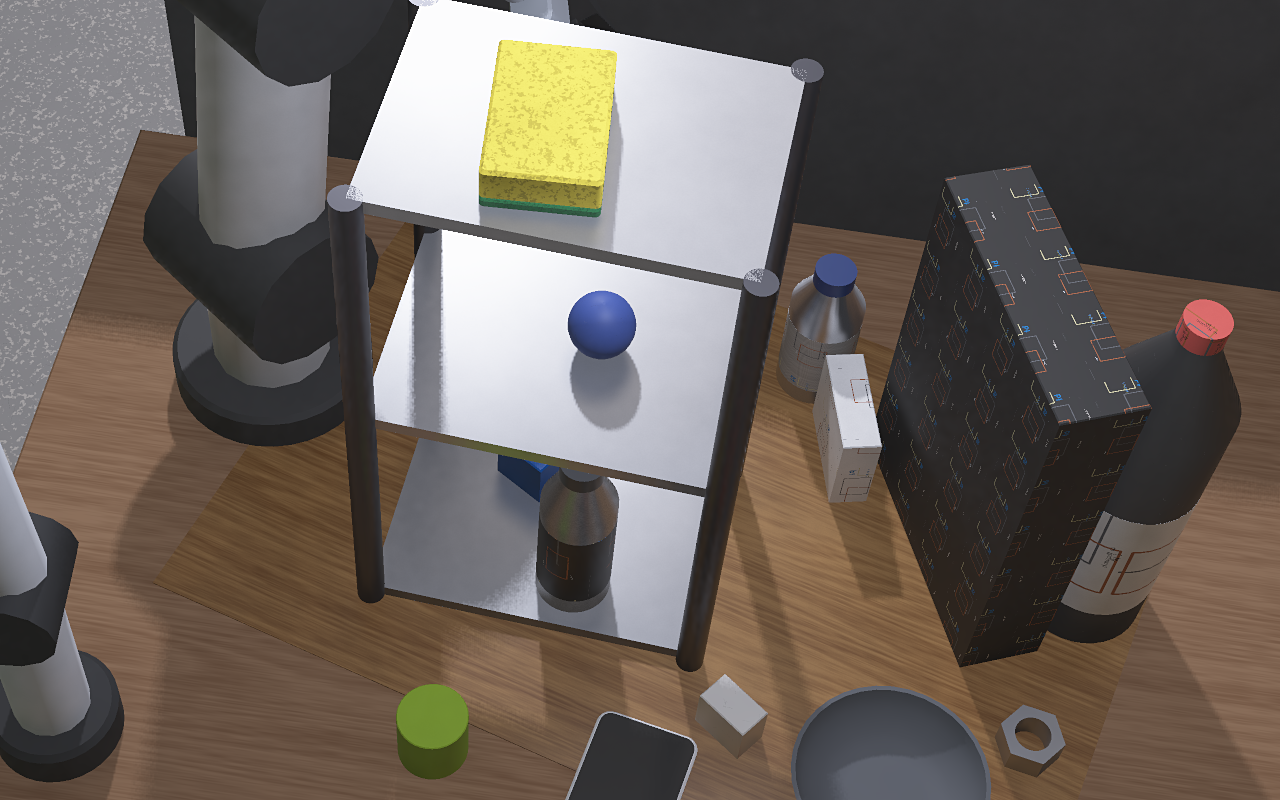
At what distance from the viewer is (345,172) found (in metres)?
1.64

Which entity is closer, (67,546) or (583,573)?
(67,546)

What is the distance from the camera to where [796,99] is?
1147 mm

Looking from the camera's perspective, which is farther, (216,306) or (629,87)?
(216,306)

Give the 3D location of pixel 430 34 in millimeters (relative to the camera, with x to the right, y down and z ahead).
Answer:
(-119, -207, 1156)

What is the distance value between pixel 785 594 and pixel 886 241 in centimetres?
34.5

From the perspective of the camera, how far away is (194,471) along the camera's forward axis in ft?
4.78

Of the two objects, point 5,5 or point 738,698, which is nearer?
point 738,698

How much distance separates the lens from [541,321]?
1294mm

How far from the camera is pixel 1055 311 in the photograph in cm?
122.2

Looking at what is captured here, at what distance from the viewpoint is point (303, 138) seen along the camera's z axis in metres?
1.28

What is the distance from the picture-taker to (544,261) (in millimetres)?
1323

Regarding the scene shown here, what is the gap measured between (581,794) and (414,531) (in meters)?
0.23

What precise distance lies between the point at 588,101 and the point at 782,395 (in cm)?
48.5

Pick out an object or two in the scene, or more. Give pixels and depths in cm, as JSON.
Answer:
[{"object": "block", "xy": [731, 716], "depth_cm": 133.4}, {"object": "ball", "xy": [601, 324], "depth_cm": 124.7}]

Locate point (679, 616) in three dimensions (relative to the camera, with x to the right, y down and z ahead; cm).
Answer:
(2.7, 14.9, 140.5)

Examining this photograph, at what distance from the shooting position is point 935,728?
135.9cm

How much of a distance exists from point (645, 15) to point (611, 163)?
56.9cm
